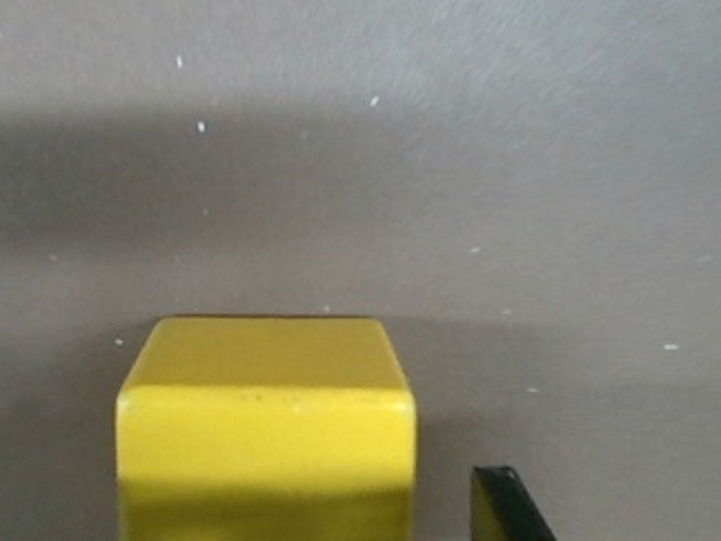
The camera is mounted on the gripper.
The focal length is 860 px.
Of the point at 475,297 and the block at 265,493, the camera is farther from the point at 475,297.
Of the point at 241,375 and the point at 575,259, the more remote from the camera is the point at 575,259.
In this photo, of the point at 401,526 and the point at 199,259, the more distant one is the point at 199,259.
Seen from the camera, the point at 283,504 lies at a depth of 0.154 m.
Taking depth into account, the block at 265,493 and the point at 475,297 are 0.071 m apart.
